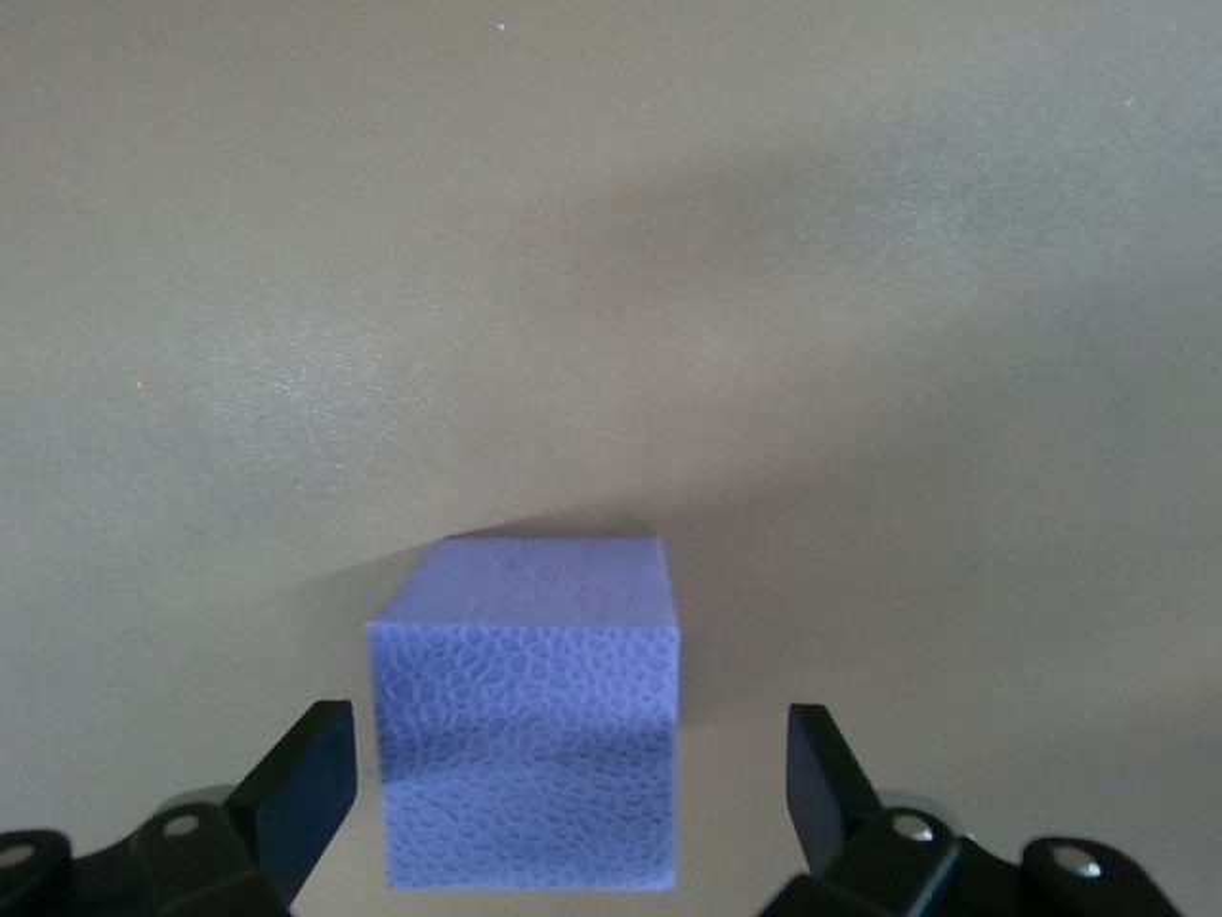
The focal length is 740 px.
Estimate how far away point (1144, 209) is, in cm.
18.5
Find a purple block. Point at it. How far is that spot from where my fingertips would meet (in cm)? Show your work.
Where the fingertips would meet: at (570, 746), depth ~ 16.4 cm
Purple block: at (524, 654), depth ~ 14.3 cm
Forward = object depth - fingertip depth = 14.3 - 16.4 = -2.1 cm
Right of the fingertips ~ -0.8 cm
Down from the fingertips ~ -2.6 cm
Total distance = sqrt(forward**2 + right**2 + down**2) = sqrt((-2.1)**2 + (-0.8)**2 + (-2.6)**2) = 3.4 cm
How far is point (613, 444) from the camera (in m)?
0.196
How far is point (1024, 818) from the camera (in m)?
0.219
